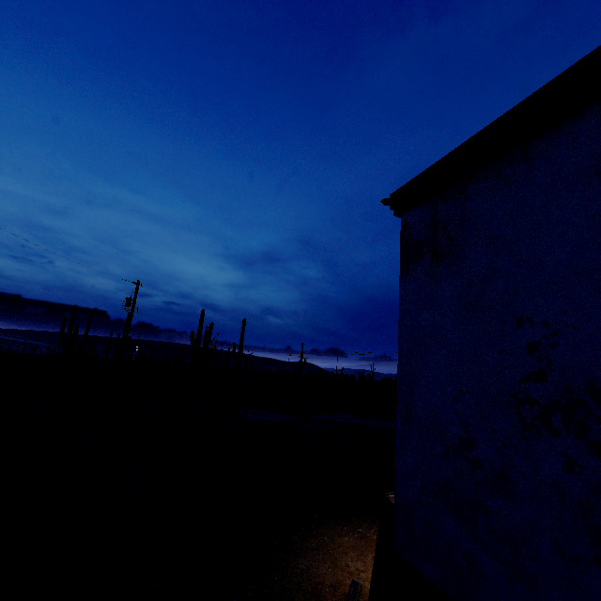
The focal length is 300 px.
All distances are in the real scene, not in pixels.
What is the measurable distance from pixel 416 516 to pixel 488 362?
1426 millimetres

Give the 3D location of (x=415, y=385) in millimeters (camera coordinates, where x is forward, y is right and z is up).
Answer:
(2686, 1028, -760)

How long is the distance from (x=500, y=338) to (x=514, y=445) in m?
0.67

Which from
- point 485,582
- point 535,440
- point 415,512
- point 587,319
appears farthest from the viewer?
point 415,512

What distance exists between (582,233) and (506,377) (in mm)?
964

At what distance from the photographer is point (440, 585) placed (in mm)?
2164

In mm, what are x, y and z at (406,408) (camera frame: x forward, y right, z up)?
(2742, 964, -981)

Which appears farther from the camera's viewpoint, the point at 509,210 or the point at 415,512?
the point at 415,512

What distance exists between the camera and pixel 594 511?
1495mm

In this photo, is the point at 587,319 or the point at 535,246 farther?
the point at 535,246

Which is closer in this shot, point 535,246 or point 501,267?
point 535,246

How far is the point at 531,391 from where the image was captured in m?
1.83

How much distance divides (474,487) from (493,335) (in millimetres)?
1049

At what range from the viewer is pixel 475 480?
2059mm

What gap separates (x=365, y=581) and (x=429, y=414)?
2.53 metres

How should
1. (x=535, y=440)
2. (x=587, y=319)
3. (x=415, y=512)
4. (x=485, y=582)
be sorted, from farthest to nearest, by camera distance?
(x=415, y=512), (x=485, y=582), (x=535, y=440), (x=587, y=319)

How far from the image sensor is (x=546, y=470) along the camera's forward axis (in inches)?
67.2

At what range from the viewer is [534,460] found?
1.76 metres

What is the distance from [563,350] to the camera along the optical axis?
5.65 feet

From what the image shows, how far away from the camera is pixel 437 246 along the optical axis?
2719 mm

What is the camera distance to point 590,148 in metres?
1.76

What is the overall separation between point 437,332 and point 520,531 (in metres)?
1.35

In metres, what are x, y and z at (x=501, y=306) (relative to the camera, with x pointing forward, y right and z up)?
(2.09, 1.40, -0.04)
